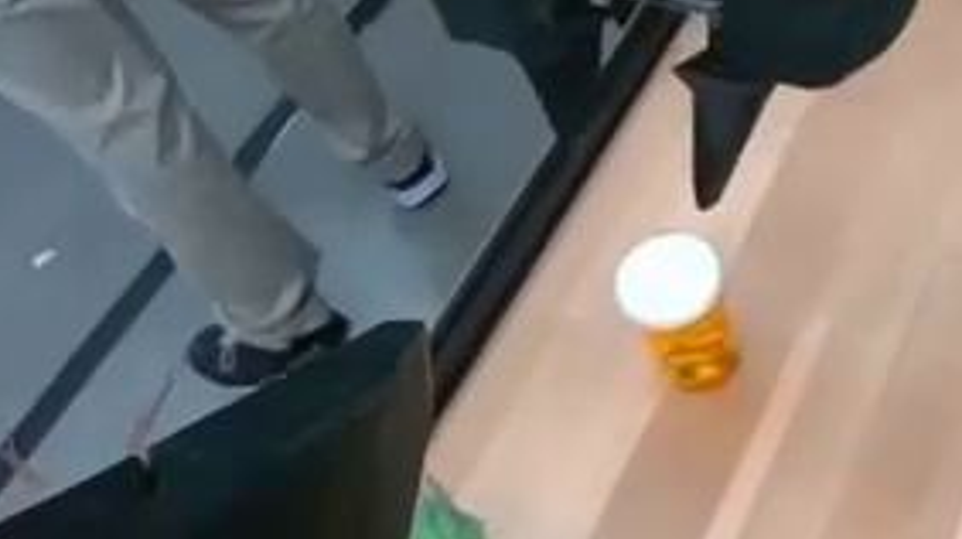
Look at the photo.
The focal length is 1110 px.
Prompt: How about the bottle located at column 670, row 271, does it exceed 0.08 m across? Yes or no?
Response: no

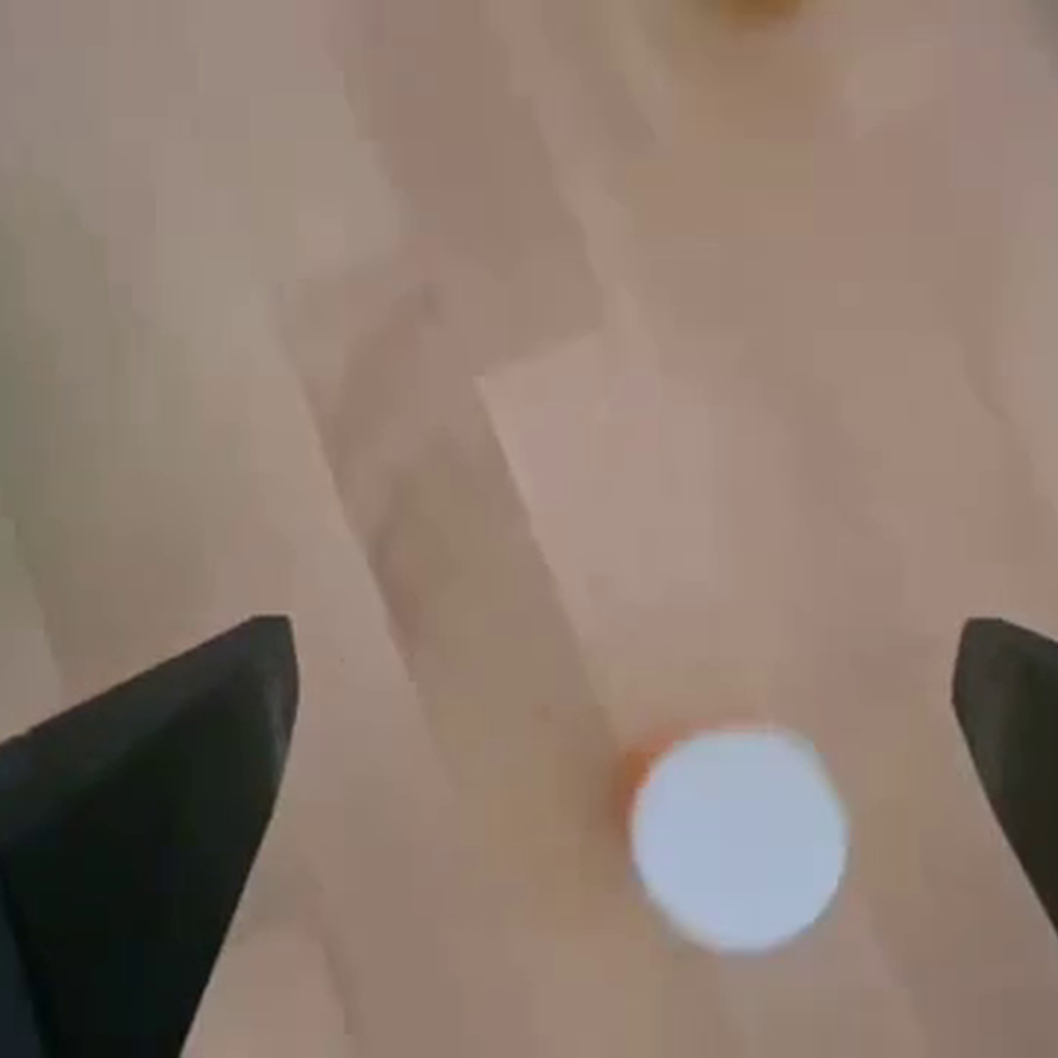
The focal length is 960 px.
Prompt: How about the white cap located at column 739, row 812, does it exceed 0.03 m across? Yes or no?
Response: yes

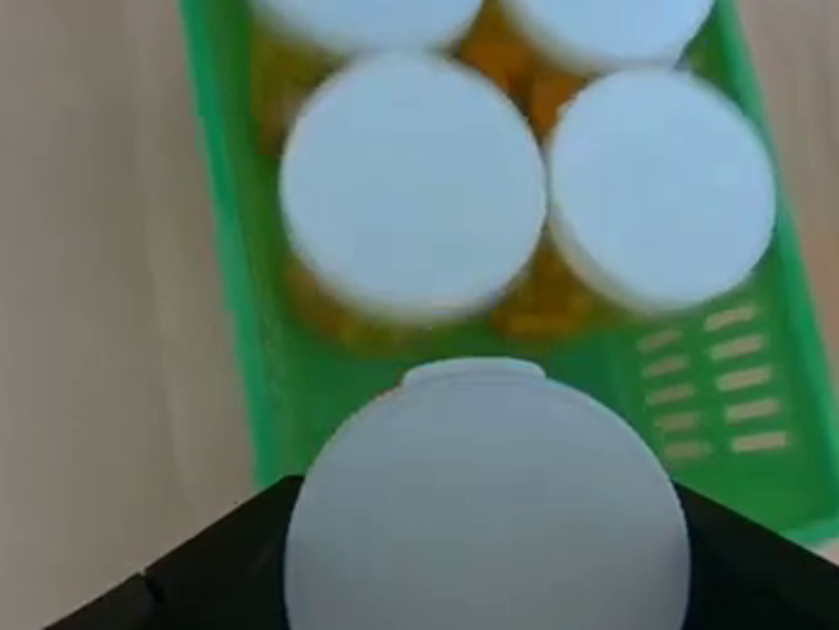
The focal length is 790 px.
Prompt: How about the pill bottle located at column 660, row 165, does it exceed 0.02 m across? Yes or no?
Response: yes

